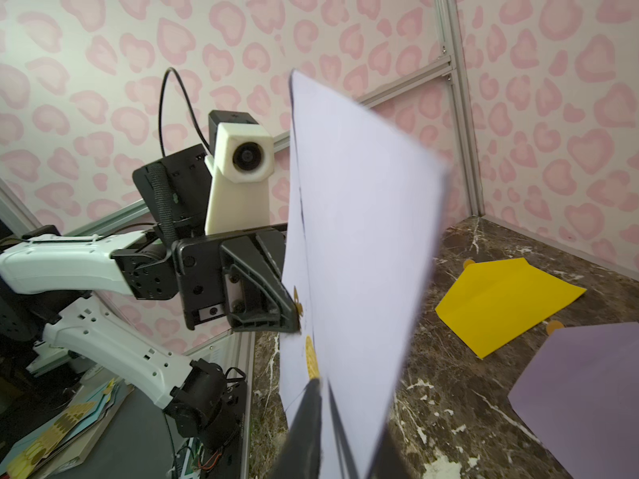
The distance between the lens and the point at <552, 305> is 44 cm.
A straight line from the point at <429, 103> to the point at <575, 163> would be 34 cm long.
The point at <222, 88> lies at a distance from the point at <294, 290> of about 61 cm.
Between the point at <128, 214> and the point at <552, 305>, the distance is 87 cm.
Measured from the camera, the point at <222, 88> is 61 cm away.
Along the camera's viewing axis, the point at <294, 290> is 15 cm out.
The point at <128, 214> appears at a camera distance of 63 cm.
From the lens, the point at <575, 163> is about 47 cm away.
